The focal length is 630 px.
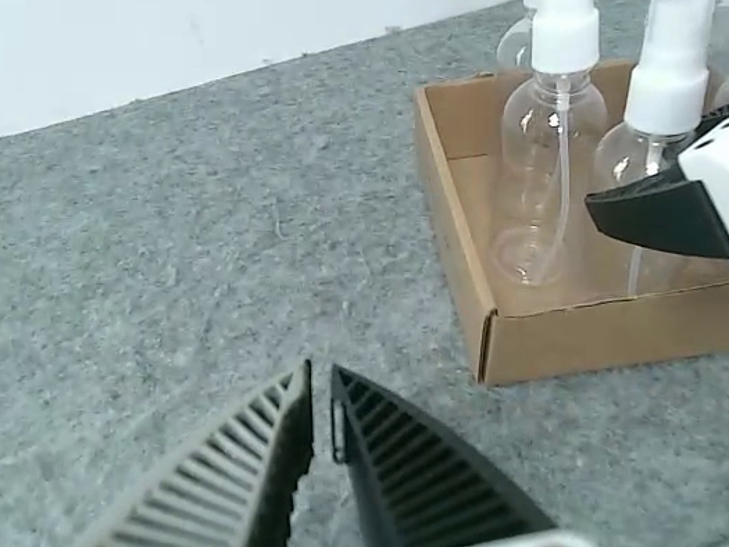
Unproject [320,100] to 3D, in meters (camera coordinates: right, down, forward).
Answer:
(-0.027, -0.106, 0.386)

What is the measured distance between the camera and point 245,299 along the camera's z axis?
294 mm

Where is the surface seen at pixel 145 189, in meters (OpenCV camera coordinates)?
(-0.122, -0.047, 0.353)

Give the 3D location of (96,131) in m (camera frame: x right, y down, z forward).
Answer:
(-0.166, -0.088, 0.394)

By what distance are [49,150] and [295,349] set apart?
0.23m

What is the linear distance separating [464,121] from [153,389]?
0.20 metres

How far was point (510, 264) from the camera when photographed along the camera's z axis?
0.936ft

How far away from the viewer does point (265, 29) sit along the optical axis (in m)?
0.43

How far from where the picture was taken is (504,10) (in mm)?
438

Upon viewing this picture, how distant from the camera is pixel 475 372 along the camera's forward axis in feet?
0.80

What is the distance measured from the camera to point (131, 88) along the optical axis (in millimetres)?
433

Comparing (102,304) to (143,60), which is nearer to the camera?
(102,304)

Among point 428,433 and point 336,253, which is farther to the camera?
point 336,253

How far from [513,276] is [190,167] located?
192 millimetres

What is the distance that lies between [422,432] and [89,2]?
1.276 ft

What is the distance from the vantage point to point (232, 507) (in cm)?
9.0

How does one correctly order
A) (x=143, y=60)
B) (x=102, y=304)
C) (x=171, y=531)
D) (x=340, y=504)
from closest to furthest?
(x=171, y=531) → (x=340, y=504) → (x=102, y=304) → (x=143, y=60)

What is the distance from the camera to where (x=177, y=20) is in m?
0.41

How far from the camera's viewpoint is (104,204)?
351 millimetres

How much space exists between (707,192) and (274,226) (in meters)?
0.20

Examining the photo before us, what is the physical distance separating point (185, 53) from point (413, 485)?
399 mm

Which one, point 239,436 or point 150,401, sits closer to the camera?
point 239,436

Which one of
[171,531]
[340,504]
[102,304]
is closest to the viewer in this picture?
[171,531]
